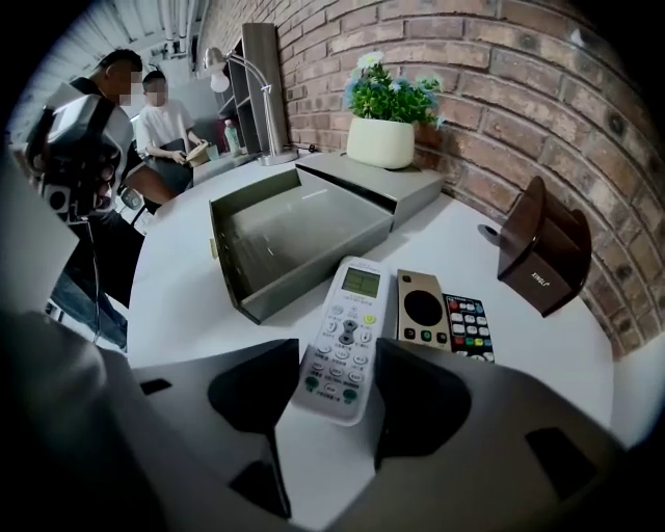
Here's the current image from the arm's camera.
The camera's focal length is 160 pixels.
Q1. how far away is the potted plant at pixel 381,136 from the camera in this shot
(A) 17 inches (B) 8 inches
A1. (B) 8 inches

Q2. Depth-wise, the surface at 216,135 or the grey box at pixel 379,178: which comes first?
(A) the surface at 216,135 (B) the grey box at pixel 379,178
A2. (B) the grey box at pixel 379,178

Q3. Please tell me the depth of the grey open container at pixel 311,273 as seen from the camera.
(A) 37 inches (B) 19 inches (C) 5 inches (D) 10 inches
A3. (C) 5 inches

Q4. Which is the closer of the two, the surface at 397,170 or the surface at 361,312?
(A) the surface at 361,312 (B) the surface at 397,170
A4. (A) the surface at 361,312

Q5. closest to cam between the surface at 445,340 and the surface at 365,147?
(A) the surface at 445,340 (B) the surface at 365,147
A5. (A) the surface at 445,340

